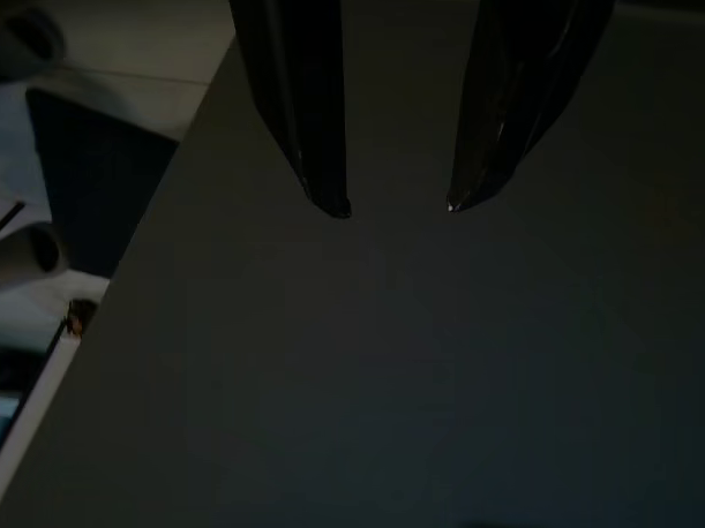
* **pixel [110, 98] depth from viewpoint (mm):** 893
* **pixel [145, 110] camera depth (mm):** 897
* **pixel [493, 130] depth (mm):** 80
